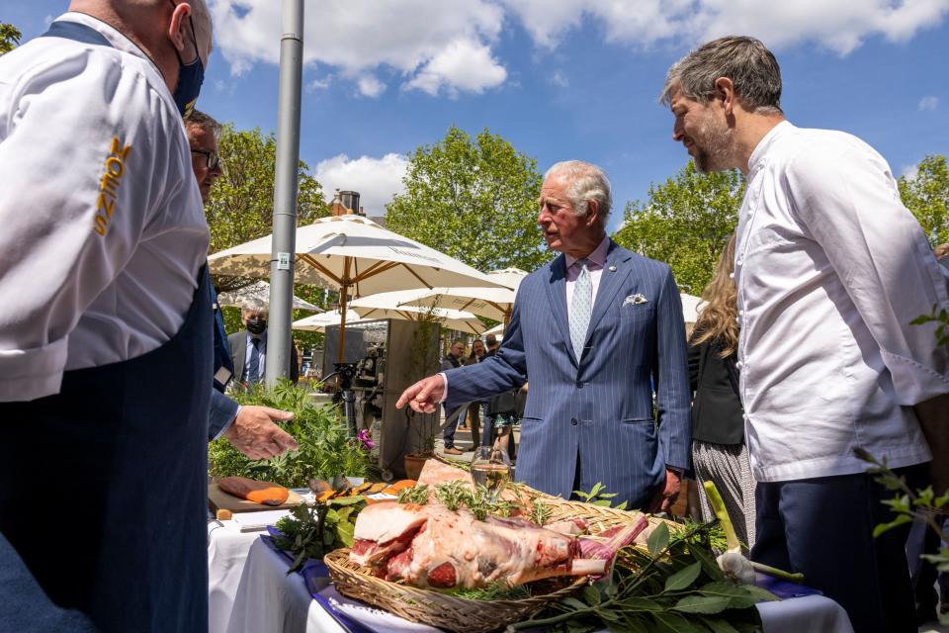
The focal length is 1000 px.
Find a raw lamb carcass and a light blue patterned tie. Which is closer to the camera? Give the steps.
Raw lamb carcass: pixel (461, 547), depth ≈ 196.2 cm
Light blue patterned tie: pixel (580, 308), depth ≈ 370.6 cm
Compare the depths: 196.2 < 370.6
Answer: raw lamb carcass
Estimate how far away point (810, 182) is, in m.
2.38
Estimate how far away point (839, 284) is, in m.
2.38
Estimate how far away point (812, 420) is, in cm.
234.3
